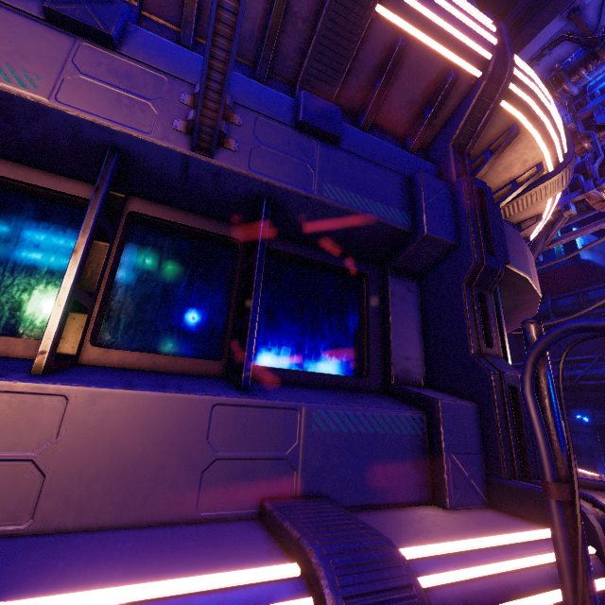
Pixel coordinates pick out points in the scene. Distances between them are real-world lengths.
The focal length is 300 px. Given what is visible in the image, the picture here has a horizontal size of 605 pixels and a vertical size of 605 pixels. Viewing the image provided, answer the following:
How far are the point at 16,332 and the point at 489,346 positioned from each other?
3.80m

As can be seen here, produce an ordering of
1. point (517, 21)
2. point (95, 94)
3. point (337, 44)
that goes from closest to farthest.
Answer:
point (95, 94)
point (337, 44)
point (517, 21)

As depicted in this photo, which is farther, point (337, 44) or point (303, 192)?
point (337, 44)

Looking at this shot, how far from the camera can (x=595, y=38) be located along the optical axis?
728cm

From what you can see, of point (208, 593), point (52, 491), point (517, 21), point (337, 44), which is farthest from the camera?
point (517, 21)

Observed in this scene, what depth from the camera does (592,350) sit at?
27.3m

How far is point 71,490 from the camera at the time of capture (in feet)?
4.82

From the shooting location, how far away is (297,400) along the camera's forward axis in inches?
81.7

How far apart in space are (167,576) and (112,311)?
6.11ft

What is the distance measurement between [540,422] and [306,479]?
1.33 m

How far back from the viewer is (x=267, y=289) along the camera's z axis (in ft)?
9.77

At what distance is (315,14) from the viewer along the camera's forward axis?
8.87ft

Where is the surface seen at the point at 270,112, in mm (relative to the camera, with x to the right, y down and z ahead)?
(-279, -1680, 2668)

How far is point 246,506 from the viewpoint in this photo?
1.75m

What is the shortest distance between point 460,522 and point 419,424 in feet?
2.12

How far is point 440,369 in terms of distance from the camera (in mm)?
2949

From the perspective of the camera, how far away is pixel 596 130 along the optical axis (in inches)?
310

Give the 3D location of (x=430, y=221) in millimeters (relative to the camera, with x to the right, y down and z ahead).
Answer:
(1251, -790, 2955)

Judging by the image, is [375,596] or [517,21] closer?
[375,596]

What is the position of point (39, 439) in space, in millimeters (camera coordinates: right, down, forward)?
(-1283, 665, 1474)

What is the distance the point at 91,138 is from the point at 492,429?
3.68 meters

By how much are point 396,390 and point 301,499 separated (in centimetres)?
140

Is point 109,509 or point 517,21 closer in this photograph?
point 109,509
